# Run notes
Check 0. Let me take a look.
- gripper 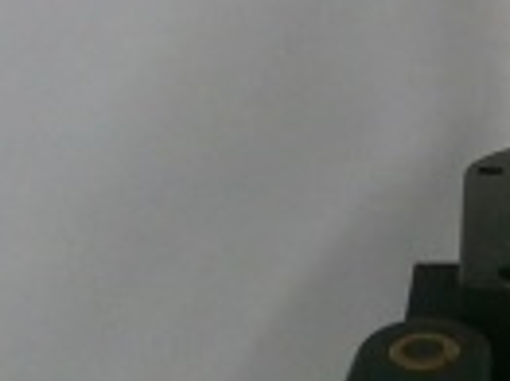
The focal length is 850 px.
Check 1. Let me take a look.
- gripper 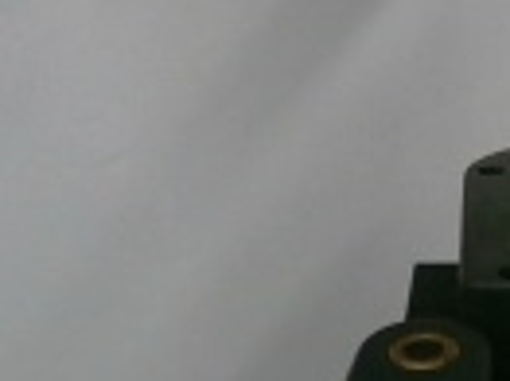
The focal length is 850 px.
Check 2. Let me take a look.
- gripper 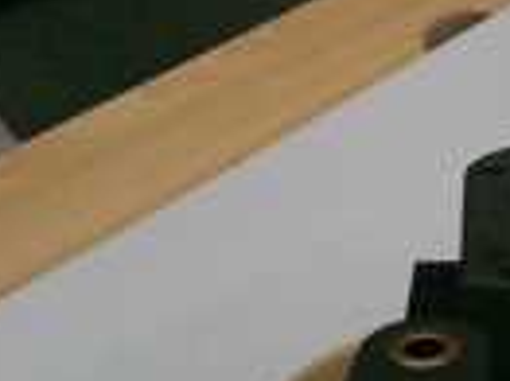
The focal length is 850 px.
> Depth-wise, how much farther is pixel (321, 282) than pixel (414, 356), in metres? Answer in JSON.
{"estimate_m": 0.244}
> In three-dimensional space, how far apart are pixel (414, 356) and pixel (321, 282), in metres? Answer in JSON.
{"estimate_m": 0.245}
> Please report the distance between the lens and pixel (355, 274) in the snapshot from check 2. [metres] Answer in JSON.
{"estimate_m": 0.316}
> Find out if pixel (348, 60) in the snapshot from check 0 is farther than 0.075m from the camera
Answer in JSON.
{"estimate": true}
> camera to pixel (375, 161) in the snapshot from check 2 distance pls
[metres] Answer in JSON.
{"estimate_m": 0.353}
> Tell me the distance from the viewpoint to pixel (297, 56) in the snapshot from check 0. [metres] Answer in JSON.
{"estimate_m": 0.132}
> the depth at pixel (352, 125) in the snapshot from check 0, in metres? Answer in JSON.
{"estimate_m": 0.130}
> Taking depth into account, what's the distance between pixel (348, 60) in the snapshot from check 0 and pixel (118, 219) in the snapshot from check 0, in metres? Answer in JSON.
{"estimate_m": 0.044}
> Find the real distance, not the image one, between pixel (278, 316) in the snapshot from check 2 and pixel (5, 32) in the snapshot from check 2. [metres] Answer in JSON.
{"estimate_m": 1.491}
